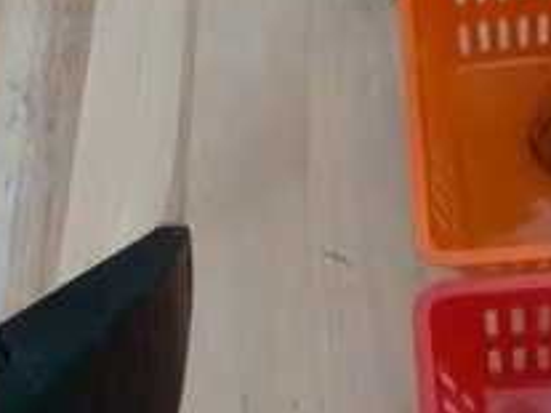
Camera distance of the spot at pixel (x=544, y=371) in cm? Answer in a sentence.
It's about 25.8 cm away.
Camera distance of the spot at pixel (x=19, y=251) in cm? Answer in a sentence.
It's about 33.0 cm away.
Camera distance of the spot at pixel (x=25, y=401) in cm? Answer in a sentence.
It's about 6.5 cm away.
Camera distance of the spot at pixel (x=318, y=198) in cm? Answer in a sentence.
It's about 31.1 cm away.
